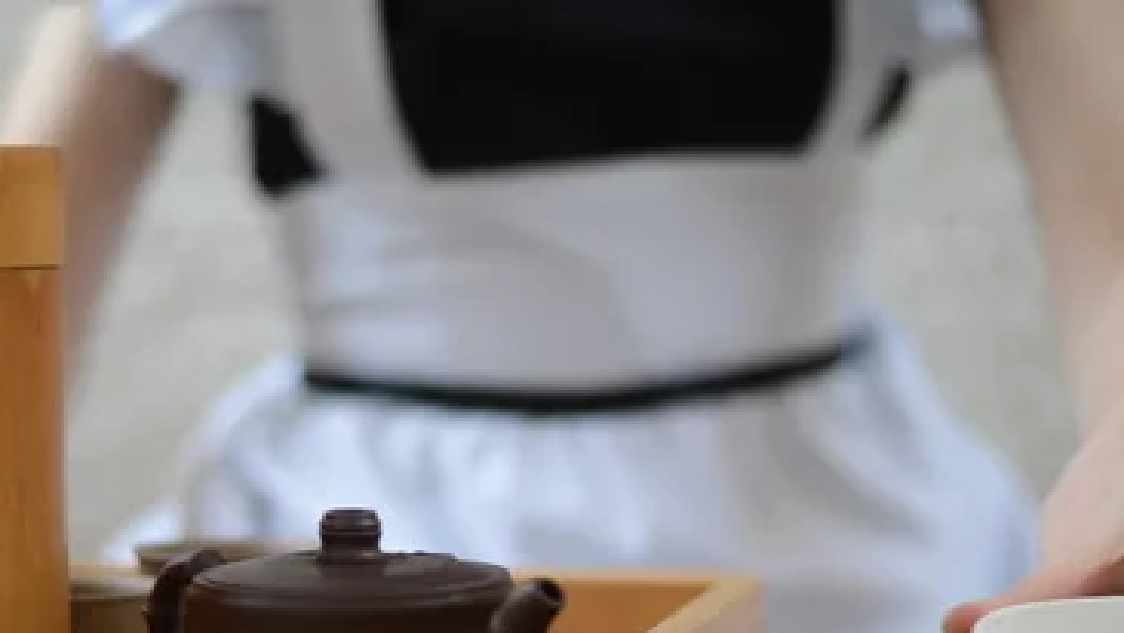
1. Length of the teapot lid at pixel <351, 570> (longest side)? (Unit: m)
0.082
